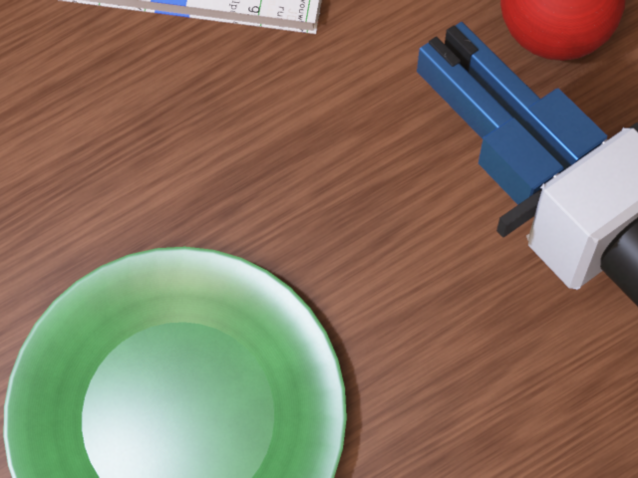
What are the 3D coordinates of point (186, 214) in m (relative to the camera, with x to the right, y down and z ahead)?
(-0.088, -0.016, 0.903)

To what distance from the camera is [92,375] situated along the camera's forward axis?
871mm

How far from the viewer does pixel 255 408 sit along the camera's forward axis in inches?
33.91

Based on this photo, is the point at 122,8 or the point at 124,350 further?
the point at 122,8

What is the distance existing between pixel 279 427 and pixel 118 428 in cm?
10.3

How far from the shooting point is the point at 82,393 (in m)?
0.87

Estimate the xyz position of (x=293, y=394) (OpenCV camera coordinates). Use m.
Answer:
(-0.016, 0.099, 0.858)

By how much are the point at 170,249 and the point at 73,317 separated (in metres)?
0.08

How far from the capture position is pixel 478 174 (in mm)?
903

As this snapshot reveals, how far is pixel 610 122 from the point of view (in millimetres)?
909

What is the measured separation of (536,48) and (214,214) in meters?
0.24

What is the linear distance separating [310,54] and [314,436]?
0.27 meters

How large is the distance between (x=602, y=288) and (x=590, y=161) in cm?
20.6

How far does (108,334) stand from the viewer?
2.870 feet

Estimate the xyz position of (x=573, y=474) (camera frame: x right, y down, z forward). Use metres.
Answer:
(0.159, 0.147, 0.847)

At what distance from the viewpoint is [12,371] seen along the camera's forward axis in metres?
0.86

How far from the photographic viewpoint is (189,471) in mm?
852

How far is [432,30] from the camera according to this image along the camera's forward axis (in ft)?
3.06

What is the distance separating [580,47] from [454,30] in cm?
15.7
